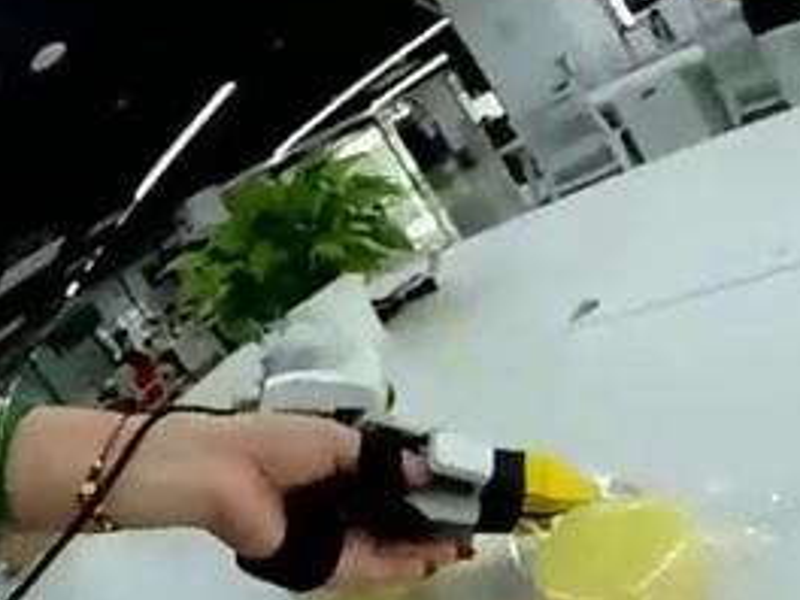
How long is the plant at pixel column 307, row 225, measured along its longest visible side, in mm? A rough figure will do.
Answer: About 356 mm.
